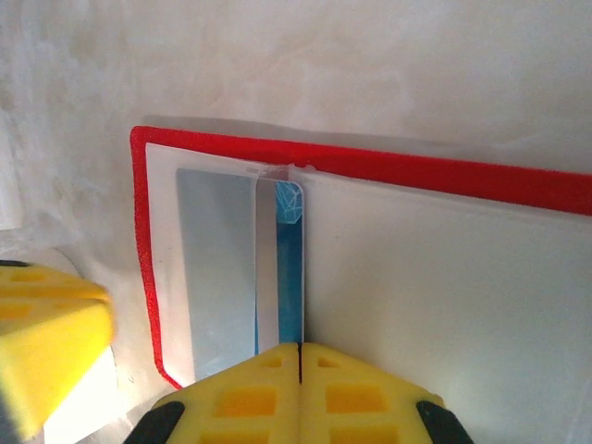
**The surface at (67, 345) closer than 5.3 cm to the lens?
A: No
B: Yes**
A

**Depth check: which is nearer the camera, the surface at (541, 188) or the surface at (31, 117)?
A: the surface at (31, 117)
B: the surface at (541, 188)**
B

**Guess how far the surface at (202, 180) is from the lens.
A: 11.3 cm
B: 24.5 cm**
A

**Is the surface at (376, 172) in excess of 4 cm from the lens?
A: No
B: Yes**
B

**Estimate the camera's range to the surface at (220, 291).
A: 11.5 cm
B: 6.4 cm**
A

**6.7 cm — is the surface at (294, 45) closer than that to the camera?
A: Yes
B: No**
B

